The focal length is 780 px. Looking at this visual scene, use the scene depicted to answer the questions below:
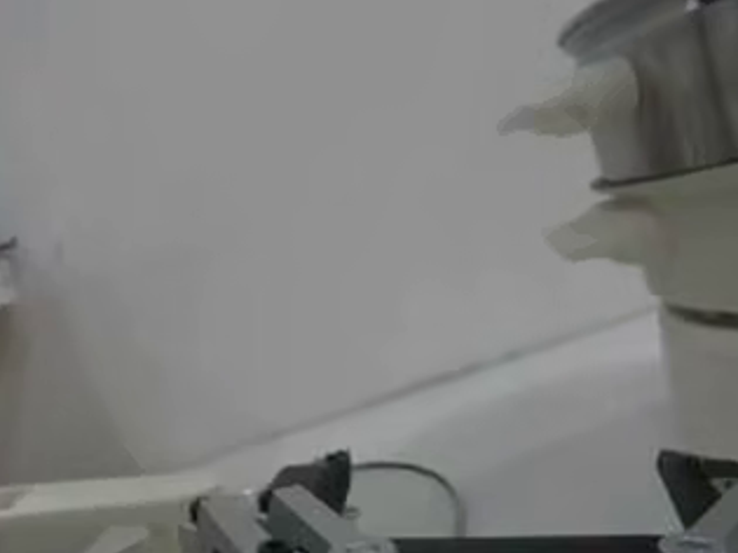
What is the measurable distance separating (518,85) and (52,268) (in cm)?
45.0

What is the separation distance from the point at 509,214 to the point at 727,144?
442 mm

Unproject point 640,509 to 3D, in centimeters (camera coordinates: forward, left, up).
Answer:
(36.3, -13.3, -11.4)

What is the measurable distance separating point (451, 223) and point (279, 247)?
0.512ft

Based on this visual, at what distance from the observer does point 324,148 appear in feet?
2.288

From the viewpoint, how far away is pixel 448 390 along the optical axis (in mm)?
687

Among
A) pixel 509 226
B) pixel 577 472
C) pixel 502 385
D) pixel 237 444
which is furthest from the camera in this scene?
pixel 237 444

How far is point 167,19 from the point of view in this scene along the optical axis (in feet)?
2.266

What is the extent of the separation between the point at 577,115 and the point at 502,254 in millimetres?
409

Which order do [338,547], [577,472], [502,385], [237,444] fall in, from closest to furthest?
1. [338,547]
2. [577,472]
3. [502,385]
4. [237,444]

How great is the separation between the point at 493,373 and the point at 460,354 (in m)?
0.045

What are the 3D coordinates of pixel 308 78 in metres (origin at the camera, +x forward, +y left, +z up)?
(0.689, 0.051, 0.172)

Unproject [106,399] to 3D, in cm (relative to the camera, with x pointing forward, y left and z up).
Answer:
(74.9, 24.1, -11.5)

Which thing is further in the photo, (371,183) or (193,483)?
(371,183)

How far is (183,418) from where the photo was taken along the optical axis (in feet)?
2.452

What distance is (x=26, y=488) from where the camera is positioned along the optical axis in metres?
0.458

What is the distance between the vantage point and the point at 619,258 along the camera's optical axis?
314mm

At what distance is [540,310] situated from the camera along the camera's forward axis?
0.706m

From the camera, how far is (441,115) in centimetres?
68.6

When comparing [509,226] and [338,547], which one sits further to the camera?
[509,226]

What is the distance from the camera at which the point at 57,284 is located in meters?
0.735

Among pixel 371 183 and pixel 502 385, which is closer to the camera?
pixel 502 385

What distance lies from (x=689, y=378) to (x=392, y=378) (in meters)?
0.421
